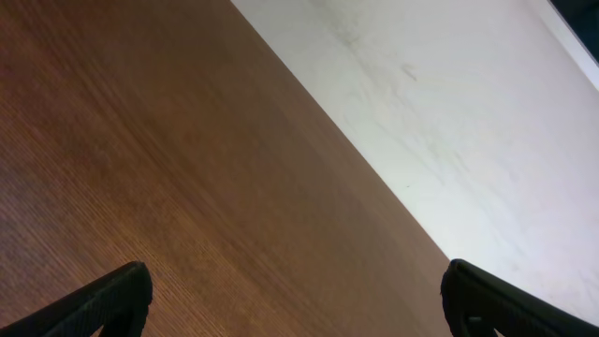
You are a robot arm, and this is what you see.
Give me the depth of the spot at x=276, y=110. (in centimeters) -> approximately 48.6cm
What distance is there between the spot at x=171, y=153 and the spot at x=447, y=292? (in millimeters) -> approximately 266mm
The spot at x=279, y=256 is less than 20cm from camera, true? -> no
